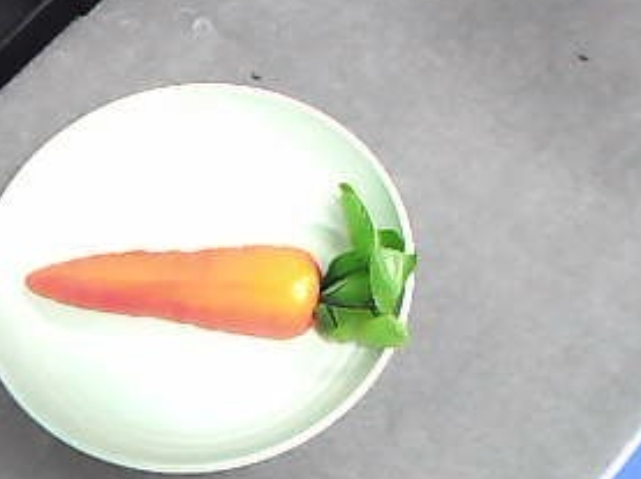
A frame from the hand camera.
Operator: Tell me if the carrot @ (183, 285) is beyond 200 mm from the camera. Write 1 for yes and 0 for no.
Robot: 1
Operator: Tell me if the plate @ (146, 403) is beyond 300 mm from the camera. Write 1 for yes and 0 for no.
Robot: 1
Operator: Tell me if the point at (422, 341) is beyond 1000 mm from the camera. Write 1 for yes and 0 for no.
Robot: 0
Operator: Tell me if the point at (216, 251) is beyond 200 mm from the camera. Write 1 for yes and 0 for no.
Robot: 1
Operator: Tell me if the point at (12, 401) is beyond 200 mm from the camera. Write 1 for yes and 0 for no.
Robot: 1
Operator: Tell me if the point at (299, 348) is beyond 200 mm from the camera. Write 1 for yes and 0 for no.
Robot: 1
